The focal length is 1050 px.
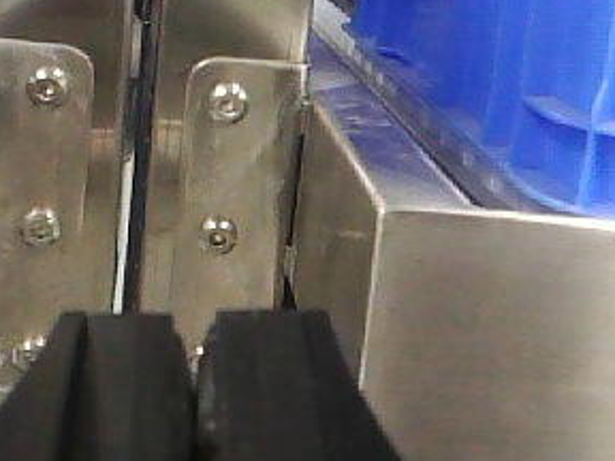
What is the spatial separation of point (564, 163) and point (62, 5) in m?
0.145

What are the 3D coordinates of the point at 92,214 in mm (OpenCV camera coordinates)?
(-64, -4, 315)

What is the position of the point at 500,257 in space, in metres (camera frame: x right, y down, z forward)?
(0.039, 0.005, 0.226)

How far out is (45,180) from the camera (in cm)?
30.6

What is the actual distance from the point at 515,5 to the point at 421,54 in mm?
141

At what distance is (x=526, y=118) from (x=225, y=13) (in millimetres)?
92

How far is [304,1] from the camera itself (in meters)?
0.286

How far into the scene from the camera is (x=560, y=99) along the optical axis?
0.295m

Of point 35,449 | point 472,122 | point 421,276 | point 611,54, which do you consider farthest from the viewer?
point 472,122

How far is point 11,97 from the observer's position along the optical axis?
294 millimetres

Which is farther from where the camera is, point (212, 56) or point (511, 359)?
point (212, 56)

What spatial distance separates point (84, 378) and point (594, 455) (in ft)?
0.539

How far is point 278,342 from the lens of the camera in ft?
0.337

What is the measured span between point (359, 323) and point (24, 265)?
0.123 m

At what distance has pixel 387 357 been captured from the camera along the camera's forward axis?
0.795 ft

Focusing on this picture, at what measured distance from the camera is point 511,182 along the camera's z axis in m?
0.309

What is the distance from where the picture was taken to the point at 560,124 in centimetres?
29.3

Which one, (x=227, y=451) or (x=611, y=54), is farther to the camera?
(x=611, y=54)

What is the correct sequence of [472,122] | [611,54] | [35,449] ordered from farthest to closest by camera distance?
[472,122] > [611,54] > [35,449]

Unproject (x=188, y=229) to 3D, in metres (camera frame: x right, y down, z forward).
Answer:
(-0.037, 0.000, 0.333)

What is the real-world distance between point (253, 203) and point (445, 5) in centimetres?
14.4

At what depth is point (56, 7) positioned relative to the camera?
0.291 m

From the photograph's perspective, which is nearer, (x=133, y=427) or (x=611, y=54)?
(x=133, y=427)
